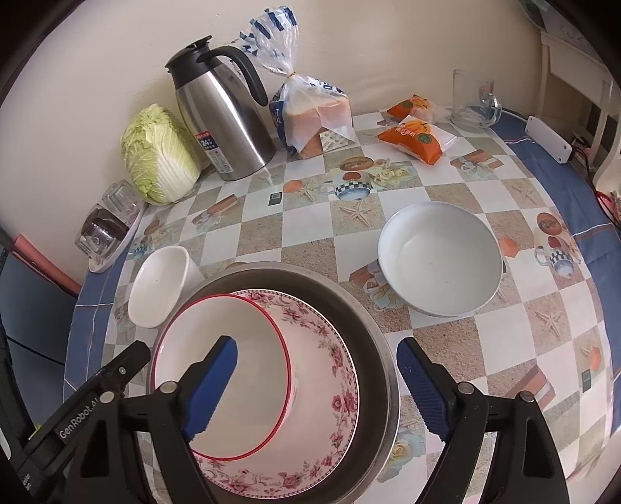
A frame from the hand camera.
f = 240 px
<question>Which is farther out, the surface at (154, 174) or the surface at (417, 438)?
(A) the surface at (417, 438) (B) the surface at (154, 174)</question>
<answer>B</answer>
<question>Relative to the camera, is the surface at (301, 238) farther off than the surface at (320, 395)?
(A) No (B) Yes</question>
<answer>B</answer>
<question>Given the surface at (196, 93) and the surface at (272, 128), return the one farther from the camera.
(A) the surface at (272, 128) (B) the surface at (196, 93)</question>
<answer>A</answer>
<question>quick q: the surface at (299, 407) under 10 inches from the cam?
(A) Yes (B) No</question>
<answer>A</answer>
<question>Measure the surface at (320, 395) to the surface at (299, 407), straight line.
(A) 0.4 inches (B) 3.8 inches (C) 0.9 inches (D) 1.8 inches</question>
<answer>C</answer>
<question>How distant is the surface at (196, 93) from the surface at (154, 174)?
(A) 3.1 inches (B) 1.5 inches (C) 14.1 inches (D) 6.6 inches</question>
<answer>D</answer>
